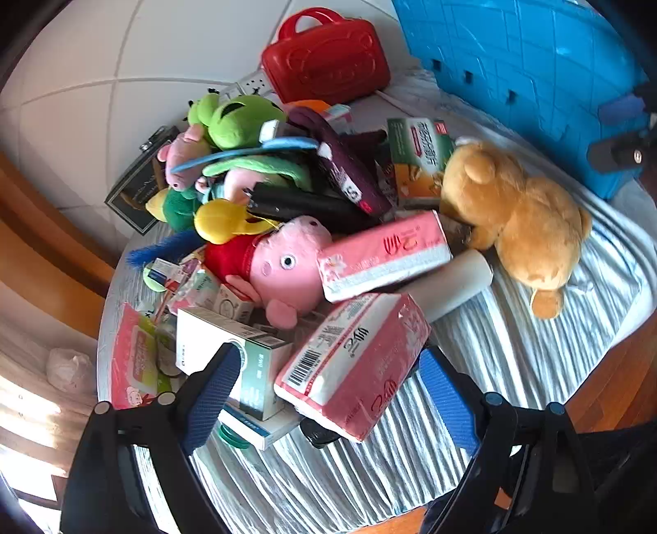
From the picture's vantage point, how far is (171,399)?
0.064m

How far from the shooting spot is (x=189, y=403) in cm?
6.4

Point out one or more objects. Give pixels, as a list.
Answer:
- pink pig plush (283,262)
- pink tissue pack (353,365)
- striped cloth (513,361)
